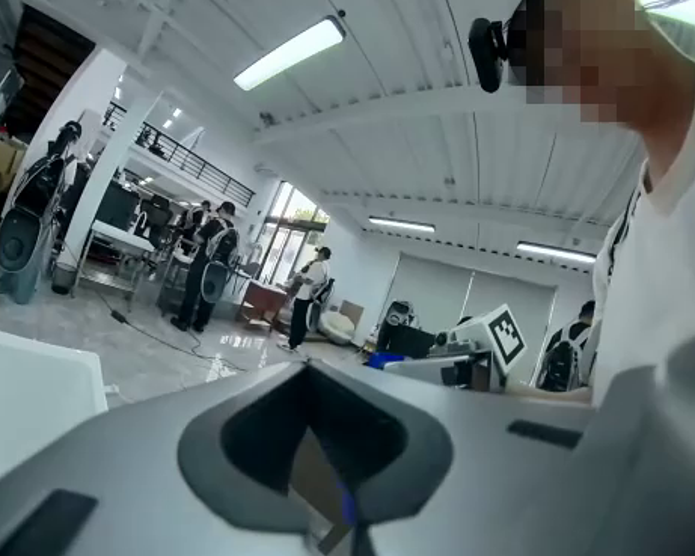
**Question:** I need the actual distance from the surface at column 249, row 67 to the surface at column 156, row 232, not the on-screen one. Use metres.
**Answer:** 2.63

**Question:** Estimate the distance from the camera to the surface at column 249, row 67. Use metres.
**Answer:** 1.28

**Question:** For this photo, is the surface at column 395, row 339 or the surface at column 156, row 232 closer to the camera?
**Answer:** surface at column 395, row 339

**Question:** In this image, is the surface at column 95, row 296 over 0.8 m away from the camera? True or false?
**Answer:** True.

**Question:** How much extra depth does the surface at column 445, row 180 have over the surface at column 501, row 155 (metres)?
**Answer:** 0.78

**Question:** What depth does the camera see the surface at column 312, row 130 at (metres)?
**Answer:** 2.21

